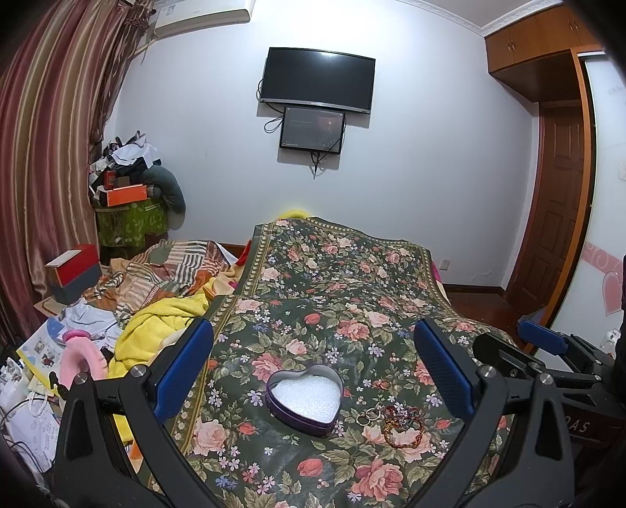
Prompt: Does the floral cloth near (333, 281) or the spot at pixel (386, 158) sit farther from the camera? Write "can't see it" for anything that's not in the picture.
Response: the spot at pixel (386, 158)

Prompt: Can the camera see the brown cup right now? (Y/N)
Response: N.

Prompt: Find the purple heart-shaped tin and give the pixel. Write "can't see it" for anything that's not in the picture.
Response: (304, 397)

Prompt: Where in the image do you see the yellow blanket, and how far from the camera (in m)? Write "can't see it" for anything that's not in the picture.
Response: (157, 324), 0.41 m

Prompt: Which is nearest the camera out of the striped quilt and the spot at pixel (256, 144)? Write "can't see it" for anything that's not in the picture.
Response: I'd say the striped quilt.

